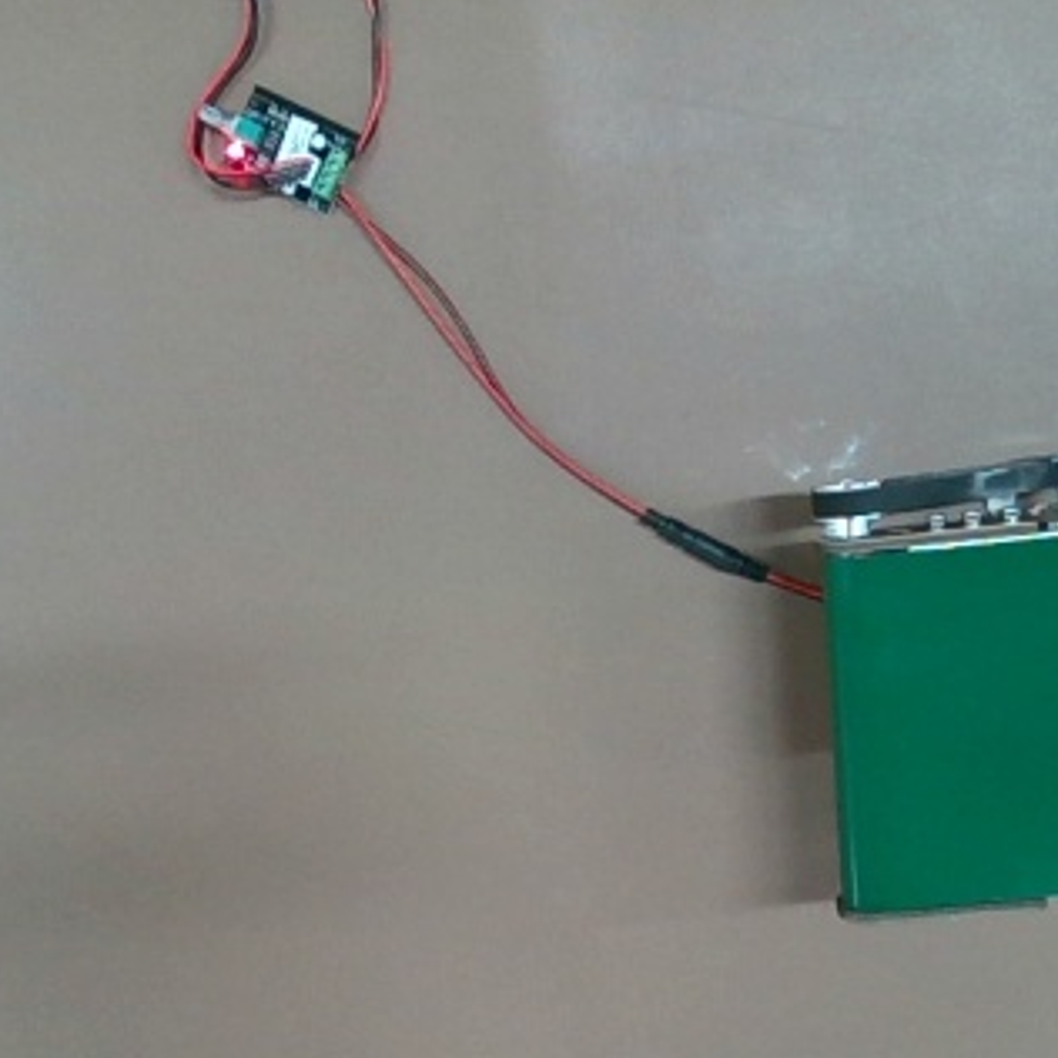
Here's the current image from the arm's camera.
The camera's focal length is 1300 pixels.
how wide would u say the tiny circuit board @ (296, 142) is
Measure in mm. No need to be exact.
33 millimetres

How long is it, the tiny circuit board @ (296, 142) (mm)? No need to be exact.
49 millimetres

